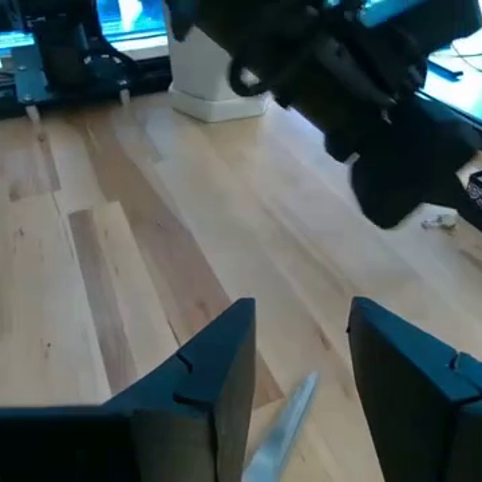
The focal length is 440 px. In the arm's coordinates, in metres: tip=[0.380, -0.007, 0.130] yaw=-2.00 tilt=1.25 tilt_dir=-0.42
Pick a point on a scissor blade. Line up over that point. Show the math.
Scissor blade: at (268, 461)
Going straight down, the gripper lands: below the picture
Offset right in the picture ~ -0.011 m
Offset up in the picture ~ 0.026 m
Picture right, in the arm's axes = (cos(yaw), sin(yaw)) = (cos(-2.00), sin(-2.00)) = (-0.416, -0.909)
Picture up, in the arm's axes = (-sin(yaw), cos(yaw)) = (0.909, -0.416)
Move = offset right * picture right + offset up * picture up = -0.011 * (-0.416, -0.909) + 0.026 * (0.909, -0.416) = (0.028, -0.001) m
Target = tip + move = (0.380, -0.007) + (0.028, -0.001) = (0.408, -0.008) m
Distance to move = sqrt(0.028**2 + (-0.001)**2) = 0.028 m
Already lined up (within 0.02 m)? 0.028 >= 0.02, so no
